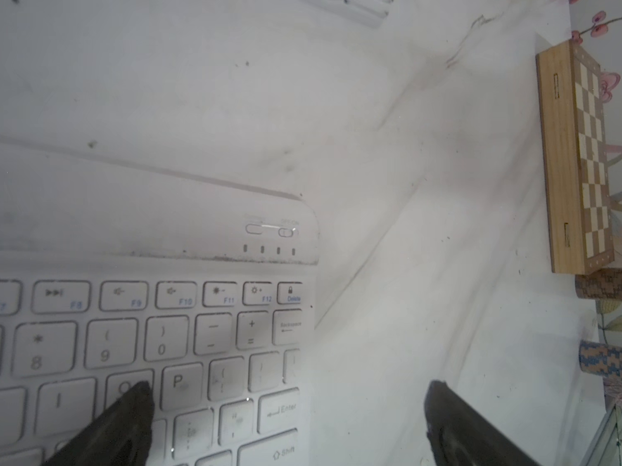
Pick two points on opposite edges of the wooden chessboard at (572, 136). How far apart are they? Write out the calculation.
Physical size ≈ 23.8 cm
Endpoints: (566, 42), (583, 274)
Apparent size = √((583 − 566)² + (274 − 42)²) = 233 px
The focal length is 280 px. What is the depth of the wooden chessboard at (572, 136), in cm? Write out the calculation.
Depth = focal length × physical size ÷ apparent size = 280 × 23.8 ÷ 233 = 28.6 cm
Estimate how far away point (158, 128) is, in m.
0.105
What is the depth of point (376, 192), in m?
0.168
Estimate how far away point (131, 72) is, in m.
0.101
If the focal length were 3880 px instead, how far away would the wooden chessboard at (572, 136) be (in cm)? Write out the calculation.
Depth = focal length × physical size ÷ apparent size = 3880 × 23.8 ÷ 233 = 396.3 cm
